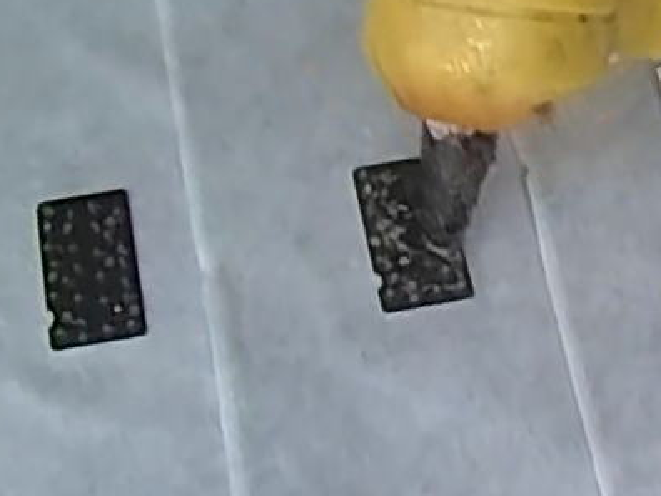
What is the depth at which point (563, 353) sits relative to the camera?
18.3 centimetres

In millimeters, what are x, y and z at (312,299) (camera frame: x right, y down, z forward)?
(-3, 9, 191)

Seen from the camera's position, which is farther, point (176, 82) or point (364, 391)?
point (176, 82)

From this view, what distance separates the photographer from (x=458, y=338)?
0.608 ft

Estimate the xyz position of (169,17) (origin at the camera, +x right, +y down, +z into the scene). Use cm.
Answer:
(-3.1, -4.5, 22.0)

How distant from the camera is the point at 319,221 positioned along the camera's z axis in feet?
0.65

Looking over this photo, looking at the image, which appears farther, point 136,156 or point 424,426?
point 136,156

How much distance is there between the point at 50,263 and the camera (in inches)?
7.68

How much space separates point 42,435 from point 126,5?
0.09 m

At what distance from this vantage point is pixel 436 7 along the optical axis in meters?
0.16

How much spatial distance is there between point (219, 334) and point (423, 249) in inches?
1.48

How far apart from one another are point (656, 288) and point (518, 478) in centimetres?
4.1

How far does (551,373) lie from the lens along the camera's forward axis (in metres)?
0.18

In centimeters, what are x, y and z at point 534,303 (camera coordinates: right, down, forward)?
(3.5, 0.9, 18.8)

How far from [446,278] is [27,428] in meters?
0.07

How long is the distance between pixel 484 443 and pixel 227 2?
0.330 feet

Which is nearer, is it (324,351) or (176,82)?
(324,351)

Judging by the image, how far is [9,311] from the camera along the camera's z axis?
0.631 ft

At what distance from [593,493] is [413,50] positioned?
0.242ft

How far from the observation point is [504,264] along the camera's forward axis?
0.19 metres

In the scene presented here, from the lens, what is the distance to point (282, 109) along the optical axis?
208 mm
